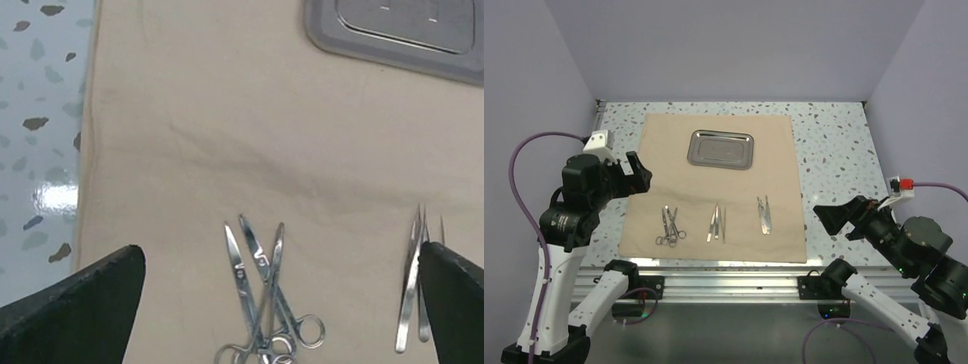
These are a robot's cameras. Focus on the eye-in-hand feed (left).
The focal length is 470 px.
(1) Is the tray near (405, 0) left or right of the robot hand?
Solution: Right.
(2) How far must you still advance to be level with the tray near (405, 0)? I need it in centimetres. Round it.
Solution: Approx. 41 centimetres.
